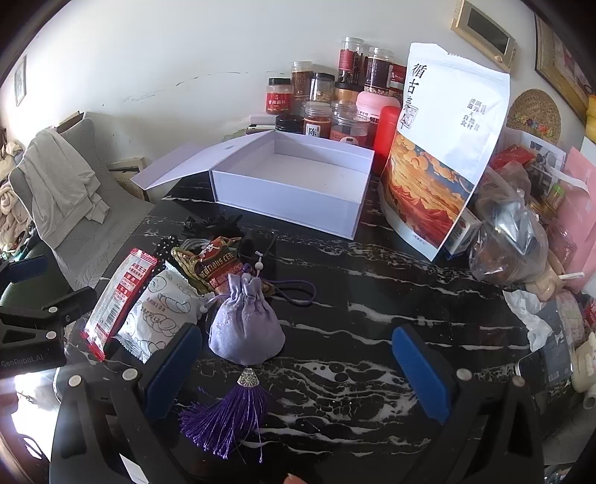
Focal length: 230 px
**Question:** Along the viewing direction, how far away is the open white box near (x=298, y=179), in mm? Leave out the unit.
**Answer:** 409

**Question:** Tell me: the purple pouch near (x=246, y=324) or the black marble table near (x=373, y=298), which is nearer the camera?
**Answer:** purple pouch

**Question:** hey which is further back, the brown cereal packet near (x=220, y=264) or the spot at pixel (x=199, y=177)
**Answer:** spot at pixel (x=199, y=177)

